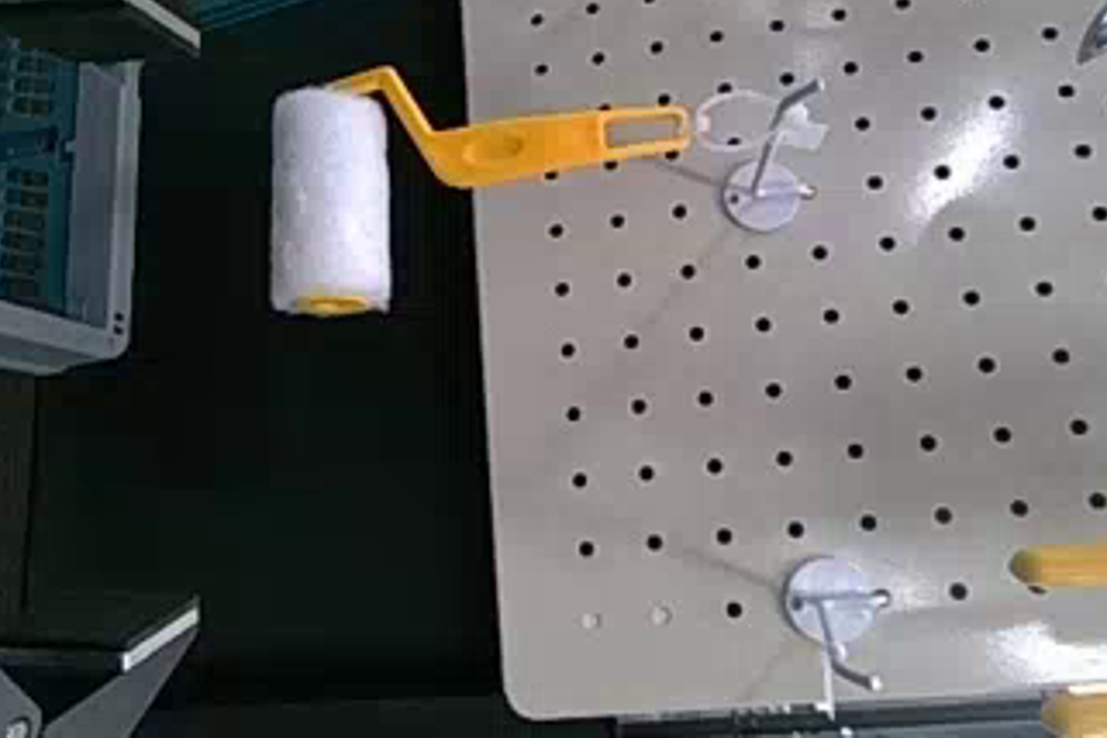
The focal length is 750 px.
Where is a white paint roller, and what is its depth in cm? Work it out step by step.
Location: (332, 177)
Endpoints: (272, 200), (389, 203)
Span in pixels = √((389 - 272)² + (203 - 200)²) = 117 px
Actual span ≈ 4.2 cm
Distance = focal length × actual span / span in pixels = 750 × 4.2 / 117 = 26.9 cm
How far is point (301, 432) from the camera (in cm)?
37.4
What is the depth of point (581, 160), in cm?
26.6
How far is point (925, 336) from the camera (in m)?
0.314
